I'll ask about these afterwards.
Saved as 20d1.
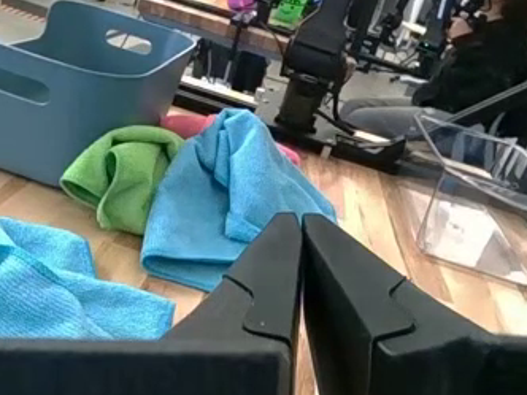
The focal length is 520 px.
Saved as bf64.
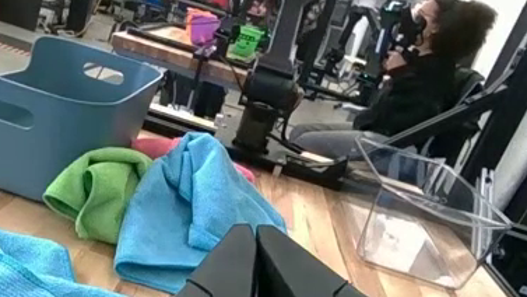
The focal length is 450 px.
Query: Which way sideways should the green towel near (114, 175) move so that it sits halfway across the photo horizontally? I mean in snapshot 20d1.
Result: right
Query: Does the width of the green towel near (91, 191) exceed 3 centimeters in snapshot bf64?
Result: yes
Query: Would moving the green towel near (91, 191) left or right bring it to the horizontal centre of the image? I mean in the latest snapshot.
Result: right
